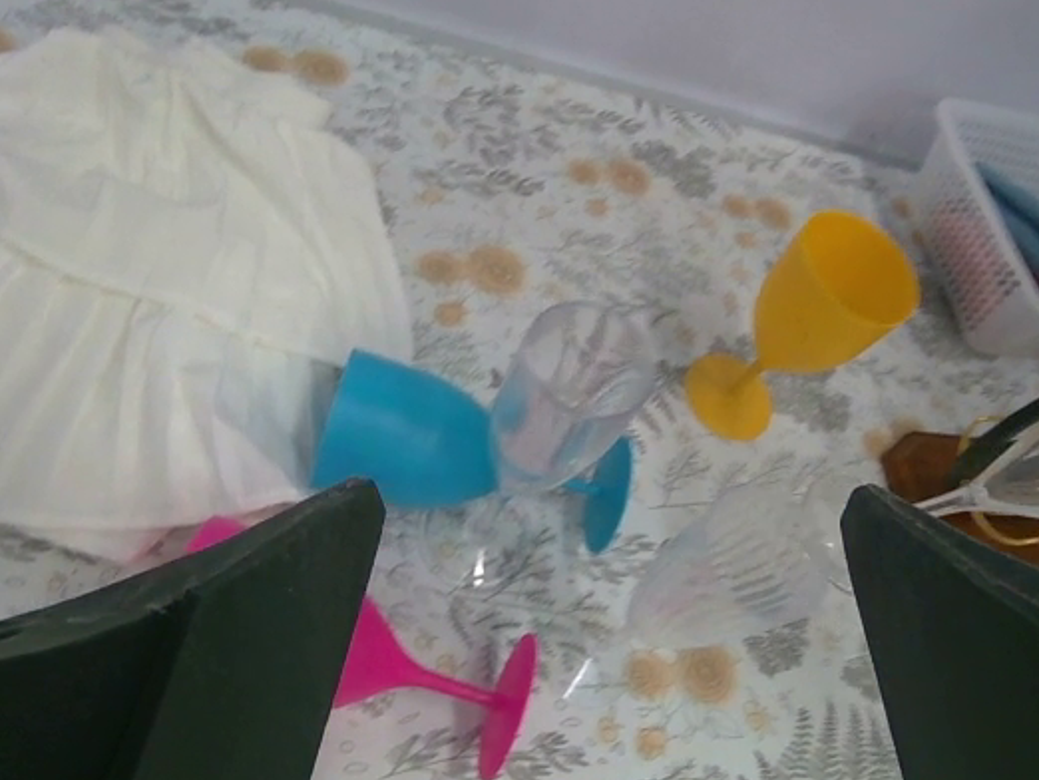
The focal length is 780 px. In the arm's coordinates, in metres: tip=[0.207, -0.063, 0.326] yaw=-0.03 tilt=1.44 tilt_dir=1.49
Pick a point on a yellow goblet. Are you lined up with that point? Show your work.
Yellow goblet: at (840, 313)
Spot straight below the gripper: (385, 733)
Gap right in the picture: about 0.197 m
Gap up in the picture: about 0.210 m
Picture right, in the arm's axes = (cos(yaw), sin(yaw)) = (cos(-0.03), sin(-0.03)) = (1.000, -0.030)
Picture up, in the arm's axes = (-sin(yaw), cos(yaw)) = (0.030, 1.000)
Move = gap right * picture right + gap up * picture up = 0.197 * (1.000, -0.030) + 0.210 * (0.030, 1.000) = (0.203, 0.204) m
New position = tip + move = (0.207, -0.063) + (0.203, 0.204) = (0.410, 0.141) m
Length of the move = sqrt(0.203^2 + 0.204^2) = 0.288 m
Lined up (within 0.02 m)? 0.288 >= 0.02, so no
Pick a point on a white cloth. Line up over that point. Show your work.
White cloth: at (190, 263)
Spot straight below the gripper: (385, 733)
Gap right in the picture: about -0.149 m
Gap up in the picture: about 0.227 m
Picture right, in the arm's axes = (cos(yaw), sin(yaw)) = (cos(-0.03), sin(-0.03)) = (1.000, -0.030)
Picture up, in the arm's axes = (-sin(yaw), cos(yaw)) = (0.030, 1.000)
Move = gap right * picture right + gap up * picture up = -0.149 * (1.000, -0.030) + 0.227 * (0.030, 1.000) = (-0.142, 0.231) m
New position = tip + move = (0.207, -0.063) + (-0.142, 0.231) = (0.065, 0.168) m
Length of the move = sqrt((-0.142)^2 + 0.231^2) = 0.271 m
Lined up before moving (within 0.02 m)? 0.271 >= 0.02, so no
